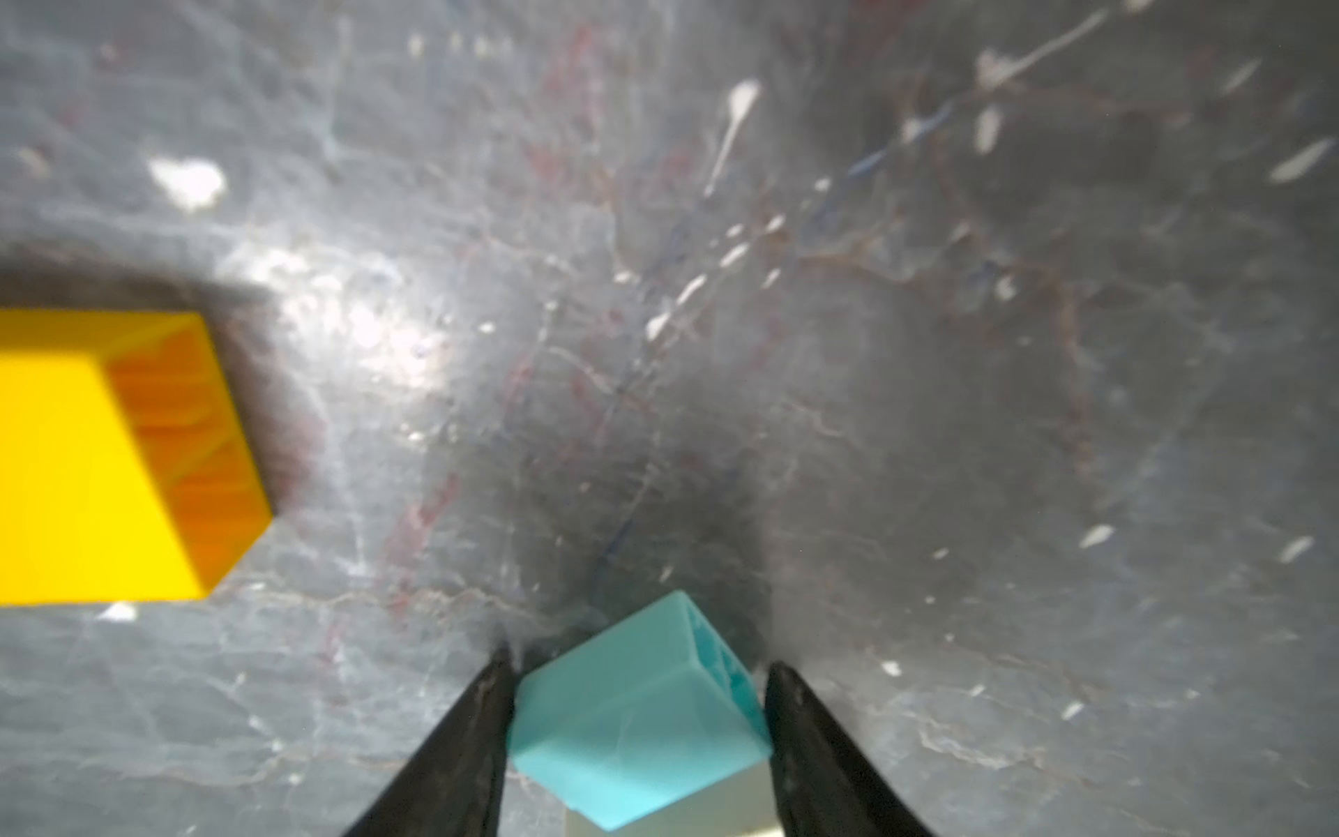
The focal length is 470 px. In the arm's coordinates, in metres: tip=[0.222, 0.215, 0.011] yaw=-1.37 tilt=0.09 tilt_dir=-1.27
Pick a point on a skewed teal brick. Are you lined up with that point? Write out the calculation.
Skewed teal brick: at (623, 731)
Going straight down, the gripper lands at: (647, 686)
Gap right in the image ~ -0.005 m
Gap up in the image ~ 0.004 m
Image right, in the arm's axes = (cos(yaw), sin(yaw)) = (cos(-1.37), sin(-1.37)) = (0.199, -0.980)
Image up, in the arm's axes = (-sin(yaw), cos(yaw)) = (0.980, 0.199)
Move = gap right * image right + gap up * image up = -0.005 * (0.199, -0.980) + 0.004 * (0.980, 0.199) = (0.003, 0.006) m
Goal = tip + move = (0.222, 0.215) + (0.003, 0.006) = (0.225, 0.221) m
Length of the move = sqrt(0.003**2 + 0.006**2) = 0.007 m
Lined up (within 0.02 m)? 0.007 < 0.02, so yes
